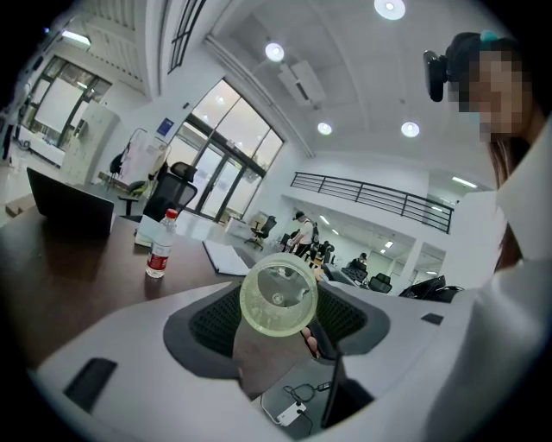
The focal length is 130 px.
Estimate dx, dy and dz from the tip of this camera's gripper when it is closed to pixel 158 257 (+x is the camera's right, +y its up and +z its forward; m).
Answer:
(-0.358, -0.061, 0.185)

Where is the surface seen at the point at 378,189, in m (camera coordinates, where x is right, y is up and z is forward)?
(3.302, 0.967, 3.626)

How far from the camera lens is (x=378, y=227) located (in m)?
3.499

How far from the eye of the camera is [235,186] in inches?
173.74

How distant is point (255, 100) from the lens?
3.521m

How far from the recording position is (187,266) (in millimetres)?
459

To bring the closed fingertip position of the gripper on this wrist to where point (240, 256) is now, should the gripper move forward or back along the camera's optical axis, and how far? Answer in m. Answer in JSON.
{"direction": "forward", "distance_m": 0.727}

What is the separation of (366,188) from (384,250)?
2942 mm

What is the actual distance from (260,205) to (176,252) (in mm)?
4558

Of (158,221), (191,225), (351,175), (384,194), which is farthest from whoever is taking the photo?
(351,175)

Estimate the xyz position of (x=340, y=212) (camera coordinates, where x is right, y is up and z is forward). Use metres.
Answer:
(2.145, 0.208, 4.229)

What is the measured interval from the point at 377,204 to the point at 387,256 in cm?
284.6

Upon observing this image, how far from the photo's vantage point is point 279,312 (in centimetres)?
8.7

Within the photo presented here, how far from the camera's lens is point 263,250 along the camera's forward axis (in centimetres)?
430.9

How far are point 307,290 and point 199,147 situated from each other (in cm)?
450.2

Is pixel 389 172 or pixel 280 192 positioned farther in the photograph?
pixel 280 192

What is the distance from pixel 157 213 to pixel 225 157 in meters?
3.493

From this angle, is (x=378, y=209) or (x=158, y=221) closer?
(x=158, y=221)

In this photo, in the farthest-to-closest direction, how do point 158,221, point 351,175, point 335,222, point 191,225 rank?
point 335,222 > point 351,175 > point 191,225 > point 158,221

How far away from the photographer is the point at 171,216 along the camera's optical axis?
0.310 meters

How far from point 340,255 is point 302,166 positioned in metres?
4.394

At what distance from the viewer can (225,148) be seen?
380.2 cm

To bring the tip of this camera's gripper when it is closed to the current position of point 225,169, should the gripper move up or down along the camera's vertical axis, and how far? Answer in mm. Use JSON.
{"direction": "up", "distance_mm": 1705}

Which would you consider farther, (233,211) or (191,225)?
(233,211)

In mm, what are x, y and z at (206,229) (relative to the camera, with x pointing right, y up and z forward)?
(-1895, -276, 3219)

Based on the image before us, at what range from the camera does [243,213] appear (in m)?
4.896

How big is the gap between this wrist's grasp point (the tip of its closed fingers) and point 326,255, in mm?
2453
